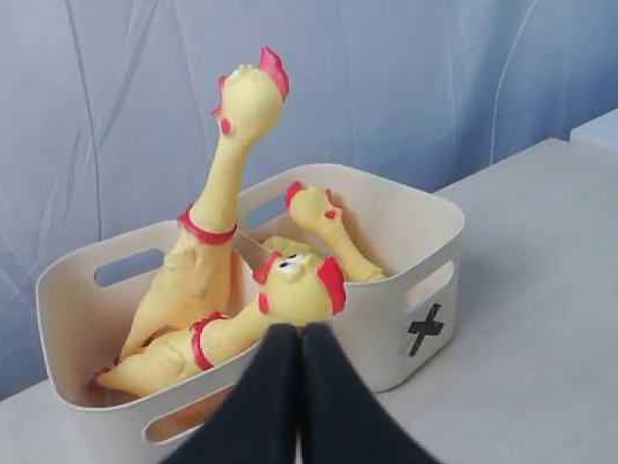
Q1. How far is the spot at column 213, row 98 from me, looking through this camera, in mm? Format: JSON
A1. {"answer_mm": 754}

Q2. the depth at the spot at column 556, row 232, in mm? Format: JSON
A2. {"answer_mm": 773}

Q3. Under 870 millimetres from the camera, the spot at column 333, row 271? Format: JSON
A3. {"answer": true}

Q4. The spot at column 372, row 435 is how far from the camera, in mm? Format: JSON
A4. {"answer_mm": 77}

